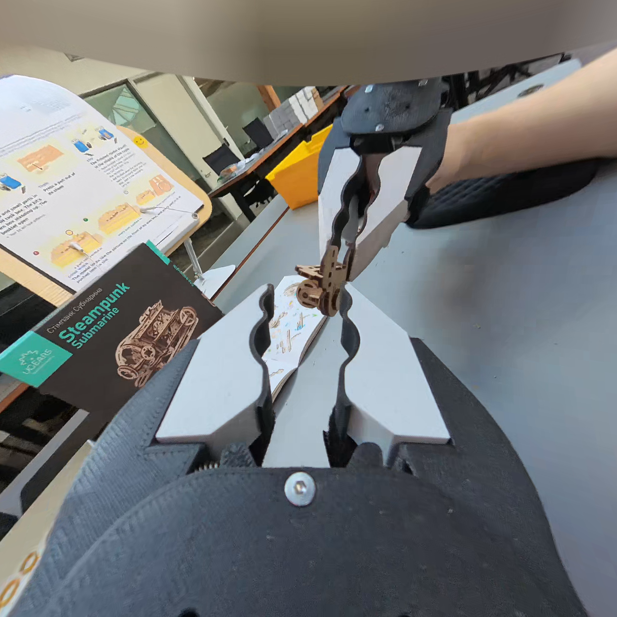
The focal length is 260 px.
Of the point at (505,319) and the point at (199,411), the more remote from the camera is the point at (505,319).
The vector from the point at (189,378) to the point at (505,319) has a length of 22.7 cm.
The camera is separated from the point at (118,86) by 369.8 cm.
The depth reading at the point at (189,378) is 7.8 cm.
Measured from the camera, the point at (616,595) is 10.3 cm away.
